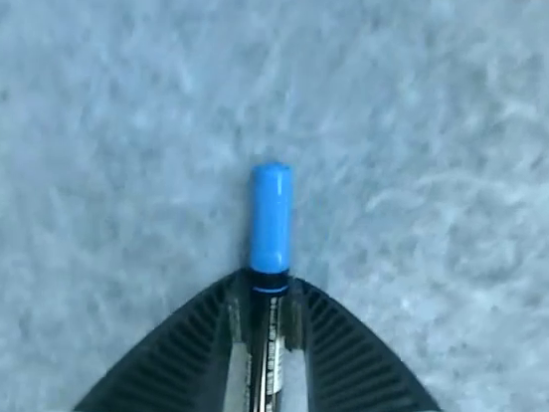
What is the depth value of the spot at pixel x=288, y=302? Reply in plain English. I'd estimate 10.9 centimetres.
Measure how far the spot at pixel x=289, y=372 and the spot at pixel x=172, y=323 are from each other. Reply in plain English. About 3.7 centimetres, straight-line.
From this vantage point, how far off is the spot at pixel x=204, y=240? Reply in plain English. It's roughly 11.2 centimetres from the lens.
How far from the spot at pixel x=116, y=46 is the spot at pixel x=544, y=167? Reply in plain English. Looks like 10.0 centimetres.
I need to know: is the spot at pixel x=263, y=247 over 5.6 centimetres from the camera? Yes
